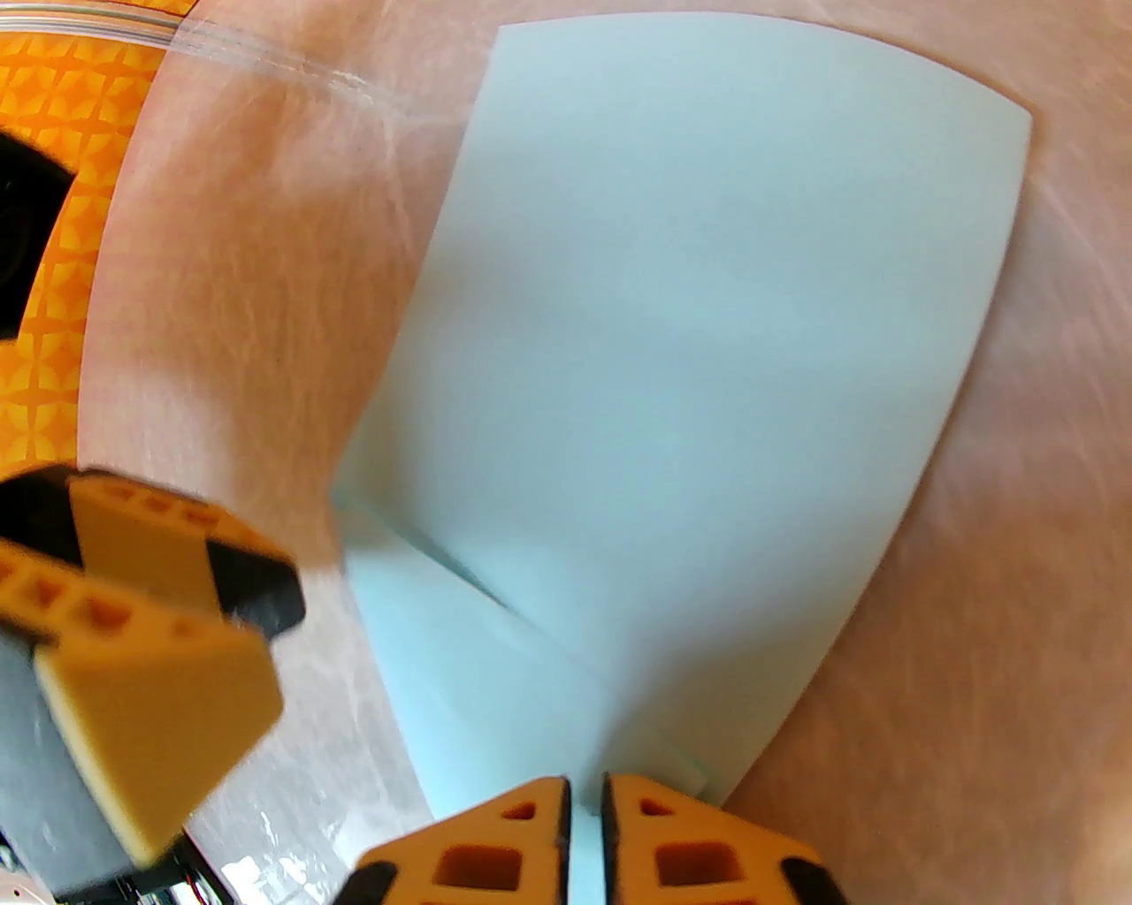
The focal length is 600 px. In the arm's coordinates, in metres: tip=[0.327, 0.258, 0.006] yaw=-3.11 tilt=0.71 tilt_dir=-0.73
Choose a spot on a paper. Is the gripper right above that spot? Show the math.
Paper: at (669, 384)
Where the gripper would land: (598, 768)
Gap right in the picture ≈ 0.013 m
Gap up in the picture ≈ 0.063 m
Picture right, in the arm's axes = (cos(yaw), sin(yaw)) = (cos(-3.11), sin(-3.11)) = (-1.000, -0.032)
Picture up, in the arm's axes = (-sin(yaw), cos(yaw)) = (0.032, -1.000)
Move = gap right × picture right + gap up × picture up = 0.013 × (-1.000, -0.032) + 0.063 × (0.032, -1.000) = (-0.011, -0.063) m
Target = tip + move = (0.327, 0.258) + (-0.011, -0.063) = (0.316, 0.195) m
Distance to move = √((-0.011)² + (-0.063)²) = 0.064 m
Lined up (within 0.02 m)? 0.064 ≥ 0.02, so no
